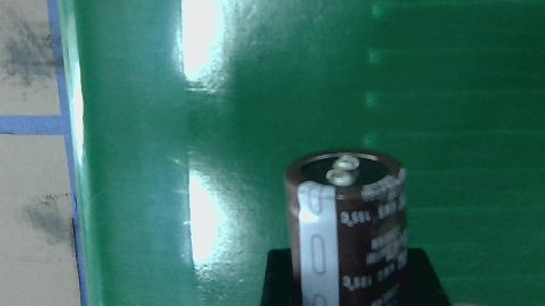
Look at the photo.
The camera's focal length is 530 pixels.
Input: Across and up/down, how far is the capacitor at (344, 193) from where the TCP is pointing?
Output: 0.3 centimetres left, 3.7 centimetres up
